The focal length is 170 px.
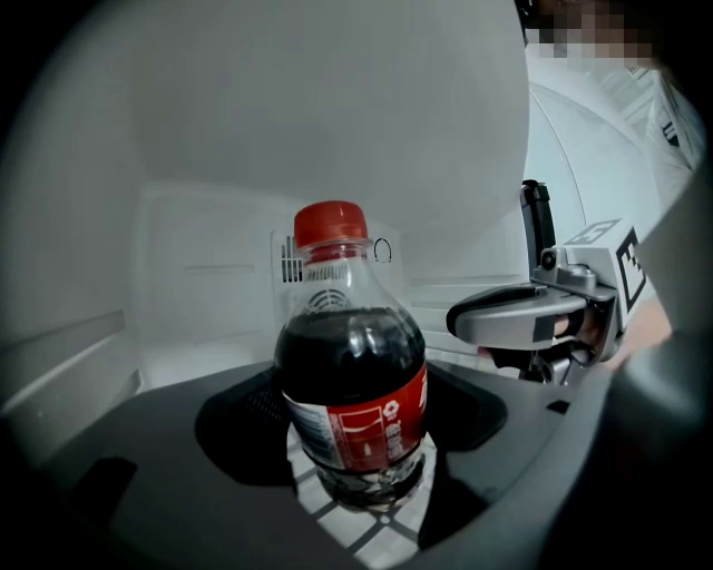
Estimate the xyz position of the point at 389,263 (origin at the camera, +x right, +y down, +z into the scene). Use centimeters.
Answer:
(5.2, -3.4, 27.0)

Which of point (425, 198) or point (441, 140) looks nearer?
point (441, 140)

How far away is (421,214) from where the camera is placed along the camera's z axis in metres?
0.233

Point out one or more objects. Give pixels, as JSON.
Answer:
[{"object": "clear plastic cola bottle", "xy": [354, 357]}, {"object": "white wire shelf", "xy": [373, 540]}]

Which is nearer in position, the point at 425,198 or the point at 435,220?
the point at 425,198

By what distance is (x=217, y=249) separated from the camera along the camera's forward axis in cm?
10.8

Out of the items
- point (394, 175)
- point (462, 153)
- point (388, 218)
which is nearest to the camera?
point (462, 153)

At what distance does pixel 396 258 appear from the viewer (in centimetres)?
28.4

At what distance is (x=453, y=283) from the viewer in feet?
0.785

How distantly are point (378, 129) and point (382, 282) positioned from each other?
19.9cm

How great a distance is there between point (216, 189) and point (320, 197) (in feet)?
0.312

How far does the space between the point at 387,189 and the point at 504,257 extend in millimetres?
185

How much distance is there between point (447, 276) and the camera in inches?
9.66

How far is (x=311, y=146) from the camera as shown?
8.9cm

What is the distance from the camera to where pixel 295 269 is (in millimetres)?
158

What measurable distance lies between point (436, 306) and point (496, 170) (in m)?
0.206

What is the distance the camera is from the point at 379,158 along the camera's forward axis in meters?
0.110

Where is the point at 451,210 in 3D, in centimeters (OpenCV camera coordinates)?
(13.7, -10.7, 21.5)
